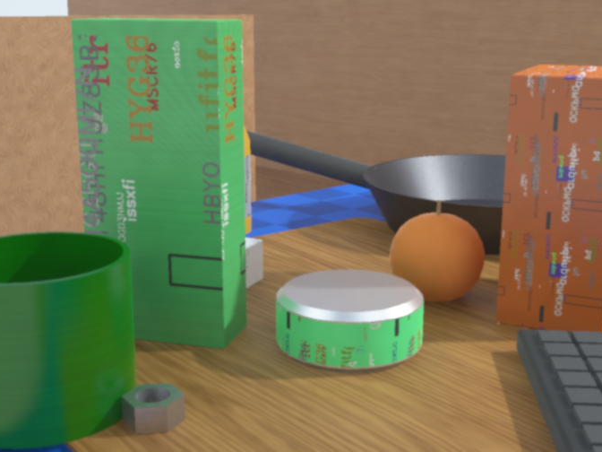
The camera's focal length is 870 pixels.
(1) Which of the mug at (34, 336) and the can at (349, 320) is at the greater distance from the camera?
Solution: The can.
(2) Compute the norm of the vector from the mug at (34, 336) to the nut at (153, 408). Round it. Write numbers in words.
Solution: Six centimetres.
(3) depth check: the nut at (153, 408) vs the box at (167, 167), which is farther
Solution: The box.
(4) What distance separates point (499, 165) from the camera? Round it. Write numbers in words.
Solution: Eighty-eight centimetres.
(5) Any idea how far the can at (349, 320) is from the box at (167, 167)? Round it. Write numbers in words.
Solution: Thirteen centimetres.
